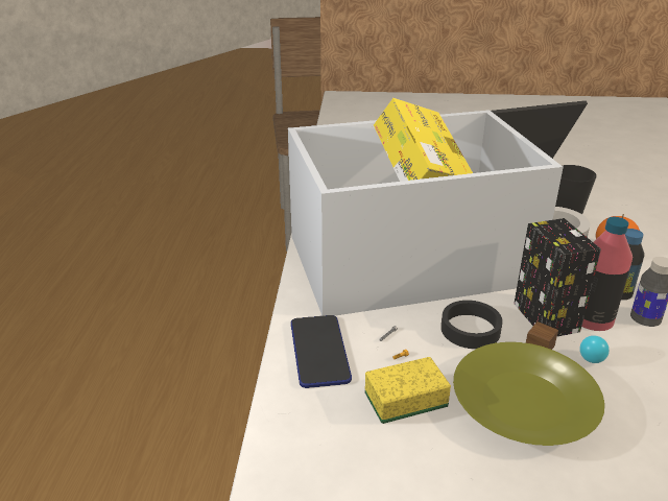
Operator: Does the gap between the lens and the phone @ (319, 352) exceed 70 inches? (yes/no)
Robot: no
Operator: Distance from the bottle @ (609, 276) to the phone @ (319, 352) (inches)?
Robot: ~17.3 inches
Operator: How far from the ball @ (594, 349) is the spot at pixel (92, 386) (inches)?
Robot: ~63.9 inches
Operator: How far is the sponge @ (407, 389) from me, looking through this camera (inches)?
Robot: ~33.9 inches
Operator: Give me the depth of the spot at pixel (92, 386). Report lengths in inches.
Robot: ~81.6 inches
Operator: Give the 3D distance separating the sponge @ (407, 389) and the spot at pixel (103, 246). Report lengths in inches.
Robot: ~87.0 inches
